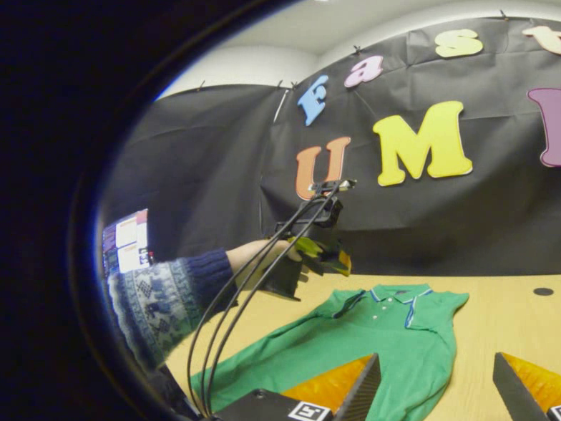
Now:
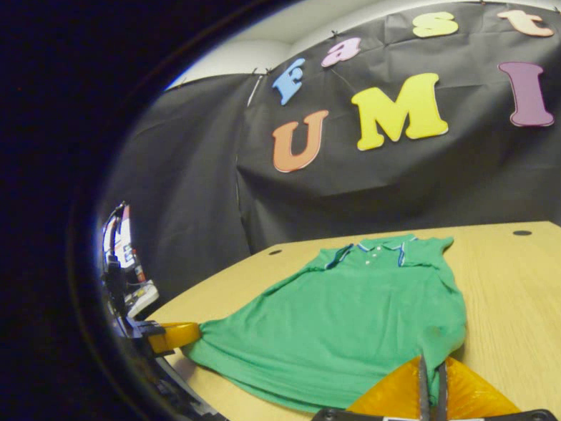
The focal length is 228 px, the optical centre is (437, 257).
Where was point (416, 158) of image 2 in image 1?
[438, 200]
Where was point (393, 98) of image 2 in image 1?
[415, 129]
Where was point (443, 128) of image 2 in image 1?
[466, 167]
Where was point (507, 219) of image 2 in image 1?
[532, 271]
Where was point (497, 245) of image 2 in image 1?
[513, 306]
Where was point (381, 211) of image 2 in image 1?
[400, 253]
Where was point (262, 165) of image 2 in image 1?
[286, 189]
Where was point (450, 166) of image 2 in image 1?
[474, 210]
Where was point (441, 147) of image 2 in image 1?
[465, 189]
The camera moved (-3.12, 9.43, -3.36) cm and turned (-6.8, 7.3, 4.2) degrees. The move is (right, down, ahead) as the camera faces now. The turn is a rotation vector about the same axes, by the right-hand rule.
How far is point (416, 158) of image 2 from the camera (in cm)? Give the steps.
Same point in image 1: (438, 200)
Lens distortion: too large to triangulate
Depth by eye ≈ 70.5 cm
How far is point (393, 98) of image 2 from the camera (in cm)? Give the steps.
Same point in image 1: (415, 129)
Lens distortion: too large to triangulate
Depth by eye ≈ 61.9 cm
